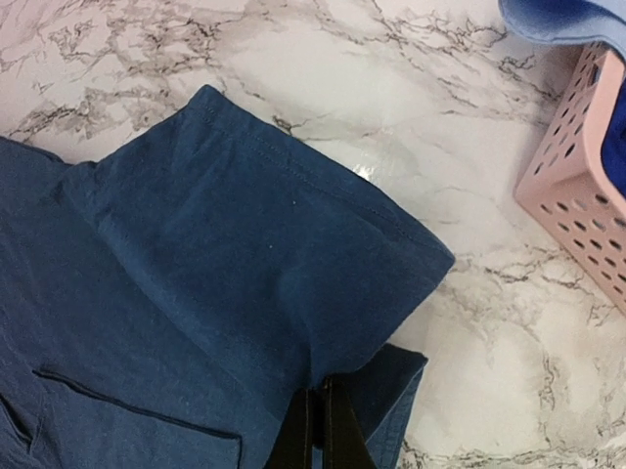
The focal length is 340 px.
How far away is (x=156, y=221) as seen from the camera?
0.182 meters

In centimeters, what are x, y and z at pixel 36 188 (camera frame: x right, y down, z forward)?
(-21.4, -3.5, 20.8)

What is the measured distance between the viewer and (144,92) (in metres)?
0.204

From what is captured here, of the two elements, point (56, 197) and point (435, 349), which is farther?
point (56, 197)

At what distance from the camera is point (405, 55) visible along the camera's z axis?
183 mm

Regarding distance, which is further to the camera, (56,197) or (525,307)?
(56,197)

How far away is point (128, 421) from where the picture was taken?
0.182m

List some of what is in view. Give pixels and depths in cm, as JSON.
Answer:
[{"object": "shirt", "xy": [226, 264], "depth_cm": 17.5}, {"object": "pink perforated basket", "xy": [577, 186], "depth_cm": 10.5}]

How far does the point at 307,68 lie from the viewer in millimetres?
190

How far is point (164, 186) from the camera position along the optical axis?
0.606 feet

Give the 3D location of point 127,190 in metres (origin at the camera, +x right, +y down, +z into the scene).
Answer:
(-0.109, -0.026, 0.187)

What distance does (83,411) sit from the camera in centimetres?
18.9

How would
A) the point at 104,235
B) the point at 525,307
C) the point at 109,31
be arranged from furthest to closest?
the point at 109,31 > the point at 104,235 > the point at 525,307

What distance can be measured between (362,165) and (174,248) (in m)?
0.114

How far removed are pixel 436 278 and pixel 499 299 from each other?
0.050 meters

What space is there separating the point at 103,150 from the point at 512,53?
290mm

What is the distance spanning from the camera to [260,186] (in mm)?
182

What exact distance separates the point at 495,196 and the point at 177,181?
7.24 inches
